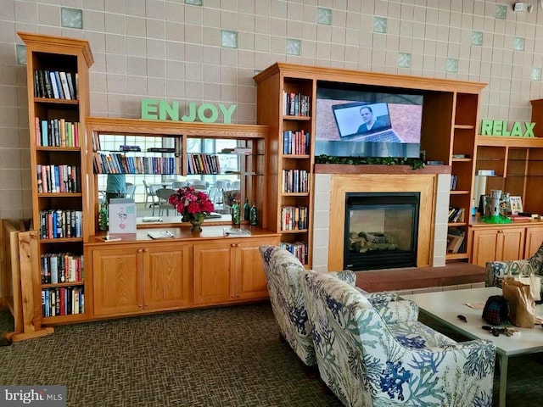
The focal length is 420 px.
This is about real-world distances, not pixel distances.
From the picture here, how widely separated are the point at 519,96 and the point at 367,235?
309 centimetres

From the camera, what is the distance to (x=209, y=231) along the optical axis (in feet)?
14.1

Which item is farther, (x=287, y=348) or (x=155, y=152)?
(x=155, y=152)

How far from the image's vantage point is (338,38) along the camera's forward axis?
488 cm

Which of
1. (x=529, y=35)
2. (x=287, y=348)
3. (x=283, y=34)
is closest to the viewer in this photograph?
(x=287, y=348)

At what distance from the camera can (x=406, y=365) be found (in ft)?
6.59

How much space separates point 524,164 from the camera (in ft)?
19.5

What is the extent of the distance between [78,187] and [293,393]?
2.47 meters

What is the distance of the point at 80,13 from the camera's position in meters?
3.98

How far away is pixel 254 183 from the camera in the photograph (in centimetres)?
471

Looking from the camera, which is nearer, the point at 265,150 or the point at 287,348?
the point at 287,348

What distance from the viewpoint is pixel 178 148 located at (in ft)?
13.9

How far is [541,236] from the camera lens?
550 centimetres

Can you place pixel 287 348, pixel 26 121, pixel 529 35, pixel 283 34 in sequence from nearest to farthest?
1. pixel 287 348
2. pixel 26 121
3. pixel 283 34
4. pixel 529 35

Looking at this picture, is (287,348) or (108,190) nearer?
(287,348)

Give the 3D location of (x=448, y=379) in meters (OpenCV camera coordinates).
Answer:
(0.89, 0.88, 2.12)

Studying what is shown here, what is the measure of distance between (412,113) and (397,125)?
251mm

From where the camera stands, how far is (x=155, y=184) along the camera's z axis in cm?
434

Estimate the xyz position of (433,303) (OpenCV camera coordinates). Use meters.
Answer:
(1.21, 0.75, 3.17)

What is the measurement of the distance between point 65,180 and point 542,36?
6250 millimetres

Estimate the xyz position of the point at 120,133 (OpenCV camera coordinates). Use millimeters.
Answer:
(-1440, -669, 4043)

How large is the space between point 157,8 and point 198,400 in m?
3.59

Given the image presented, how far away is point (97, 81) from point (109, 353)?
2522 mm
